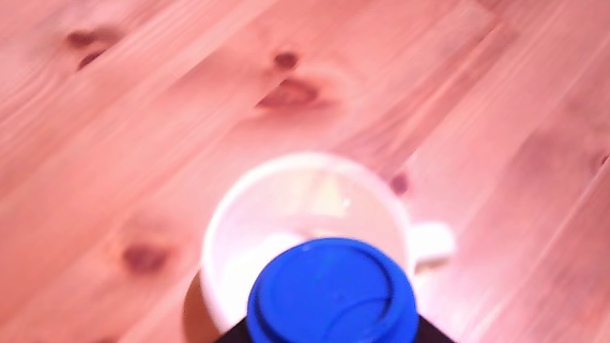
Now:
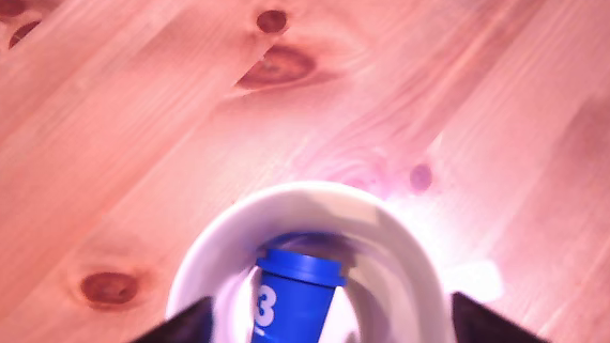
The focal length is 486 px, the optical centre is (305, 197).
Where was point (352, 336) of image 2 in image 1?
hidden
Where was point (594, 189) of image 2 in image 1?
[539, 200]
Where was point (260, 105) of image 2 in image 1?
[273, 122]
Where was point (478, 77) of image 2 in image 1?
[447, 110]
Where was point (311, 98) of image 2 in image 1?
[314, 120]
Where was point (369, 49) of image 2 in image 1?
[361, 85]
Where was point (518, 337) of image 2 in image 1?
on the gripper
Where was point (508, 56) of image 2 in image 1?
[471, 95]
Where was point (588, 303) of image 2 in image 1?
[533, 289]
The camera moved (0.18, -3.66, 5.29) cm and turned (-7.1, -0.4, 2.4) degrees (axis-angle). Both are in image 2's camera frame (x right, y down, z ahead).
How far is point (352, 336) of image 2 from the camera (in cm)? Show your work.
Same point in image 1: hidden, so can't triangulate
Depth ≈ 20.8 cm
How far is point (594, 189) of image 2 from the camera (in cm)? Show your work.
Same point in image 1: (539, 200)
Lens distortion: small
Without the rotation = (539, 200) rotated by (7.1, 0.4, -2.4) degrees = (544, 129)
Shift in y = 129 − 189 = -60 px
Pixels from centre = 129 − 197 = -68 px
Depth = (focal length × move down − pixels from centre × move ahead) ÷ shift = (486 × (-3.66) − (-68) × 5.29) ÷ (-60) = (-1778.76 − (-359.72)) ÷ (-60) = -1419.04 ÷ (-60) = 23.7 cm
